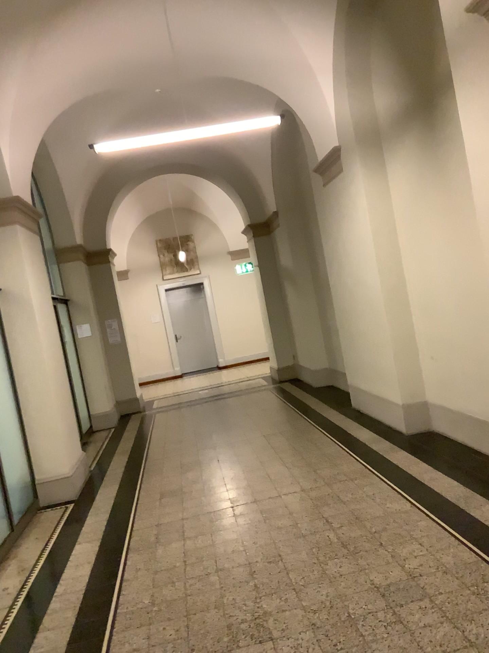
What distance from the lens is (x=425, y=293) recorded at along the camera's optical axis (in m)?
4.84

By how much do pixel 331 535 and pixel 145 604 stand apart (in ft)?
3.97

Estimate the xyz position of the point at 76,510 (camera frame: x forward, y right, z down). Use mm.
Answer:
(4898, -1504, 1717)

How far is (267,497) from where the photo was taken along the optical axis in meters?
4.34

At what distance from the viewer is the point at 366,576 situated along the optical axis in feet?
9.62

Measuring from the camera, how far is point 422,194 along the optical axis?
15.1ft

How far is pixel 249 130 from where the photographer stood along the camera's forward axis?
4336 millimetres

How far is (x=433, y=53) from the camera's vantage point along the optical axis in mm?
4004

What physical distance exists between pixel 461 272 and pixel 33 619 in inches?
150

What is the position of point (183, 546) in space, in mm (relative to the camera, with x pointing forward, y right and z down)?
(3725, -411, 1550)

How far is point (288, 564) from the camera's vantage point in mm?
3229

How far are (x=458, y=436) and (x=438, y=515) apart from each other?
1.50 meters

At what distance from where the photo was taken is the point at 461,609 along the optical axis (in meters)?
2.53

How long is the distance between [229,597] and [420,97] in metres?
3.86

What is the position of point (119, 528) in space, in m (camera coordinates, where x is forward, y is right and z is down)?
(4.25, -0.97, 1.63)

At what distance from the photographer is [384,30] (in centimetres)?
455
